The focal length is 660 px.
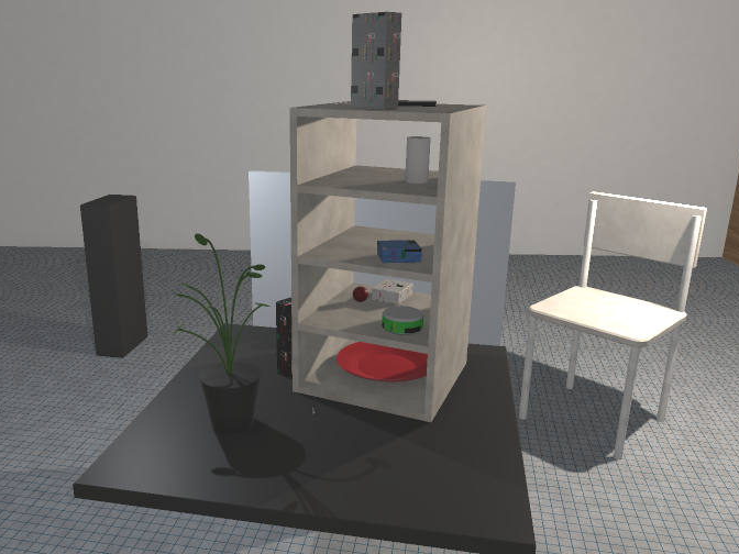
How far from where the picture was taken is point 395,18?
118.6cm

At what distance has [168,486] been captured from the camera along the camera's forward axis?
1095 mm

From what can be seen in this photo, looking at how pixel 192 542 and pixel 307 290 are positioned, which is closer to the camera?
pixel 307 290

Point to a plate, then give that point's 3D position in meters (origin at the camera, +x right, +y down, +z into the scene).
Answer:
(382,362), at (0.029, 0.199, 1.549)

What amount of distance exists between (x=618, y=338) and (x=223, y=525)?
142.2cm

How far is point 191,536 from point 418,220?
1138 mm

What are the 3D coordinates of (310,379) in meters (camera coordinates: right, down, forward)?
(-0.131, 0.228, 1.458)

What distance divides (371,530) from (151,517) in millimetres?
1202

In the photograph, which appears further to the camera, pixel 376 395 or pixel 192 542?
pixel 192 542

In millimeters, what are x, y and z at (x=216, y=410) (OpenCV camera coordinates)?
(-292, 254, 1241)

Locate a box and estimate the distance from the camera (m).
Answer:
(375, 61), 1.212 m

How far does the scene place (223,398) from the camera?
4.011 feet

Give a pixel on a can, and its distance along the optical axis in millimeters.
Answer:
(403, 320), 1327 millimeters

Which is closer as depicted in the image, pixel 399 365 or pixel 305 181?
pixel 305 181

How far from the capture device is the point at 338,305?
1.496 m

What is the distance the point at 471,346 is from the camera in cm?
170.0

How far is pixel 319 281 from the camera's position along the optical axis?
145.6 centimetres

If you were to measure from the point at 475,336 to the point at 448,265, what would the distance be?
78.3cm

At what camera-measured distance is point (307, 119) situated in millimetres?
1295

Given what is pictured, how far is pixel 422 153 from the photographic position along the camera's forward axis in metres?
1.319
